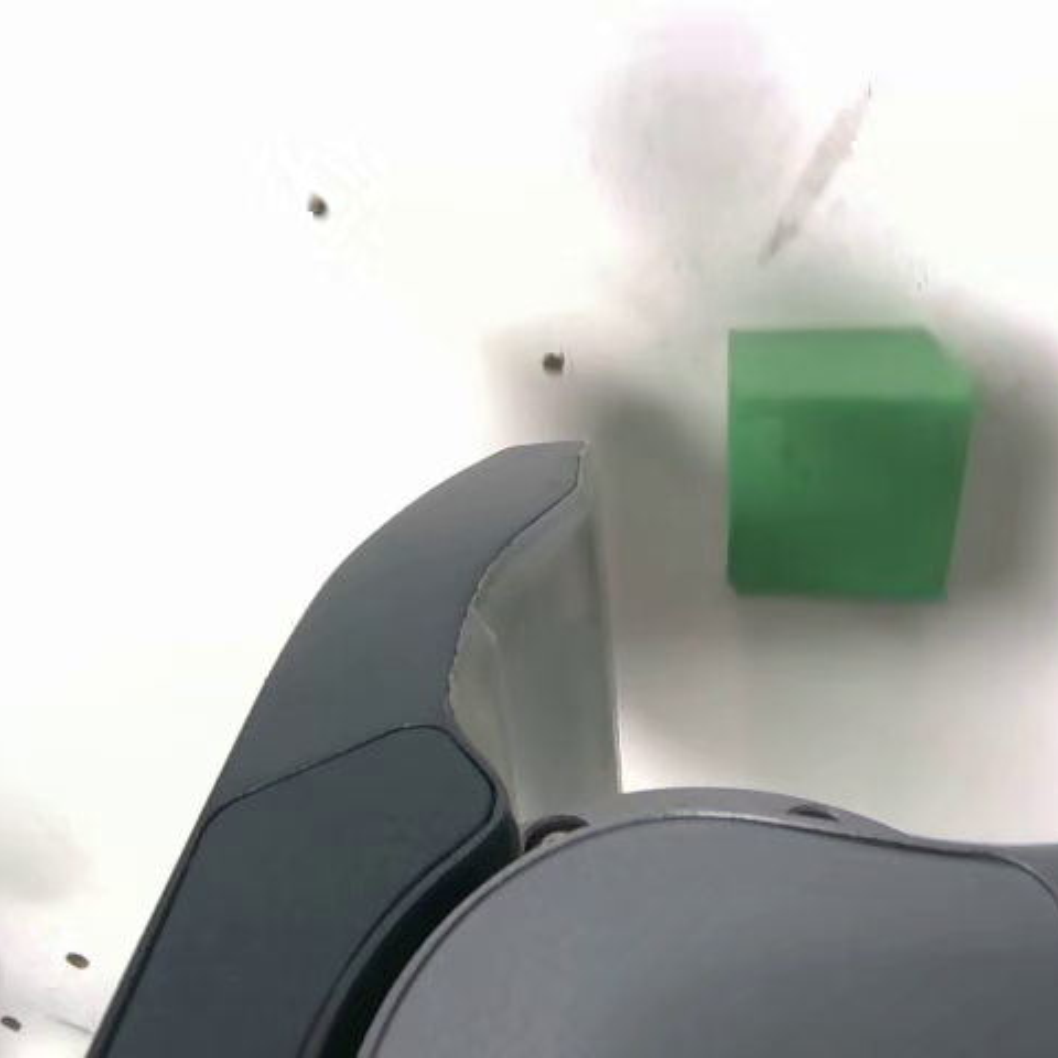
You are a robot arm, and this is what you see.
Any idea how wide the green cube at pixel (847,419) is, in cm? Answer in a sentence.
The real width of the green cube at pixel (847,419) is roughly 3.9 centimeters.

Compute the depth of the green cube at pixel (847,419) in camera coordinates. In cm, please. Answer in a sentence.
In camera coordinates, the green cube at pixel (847,419) has a depth of 14.2 centimeters.

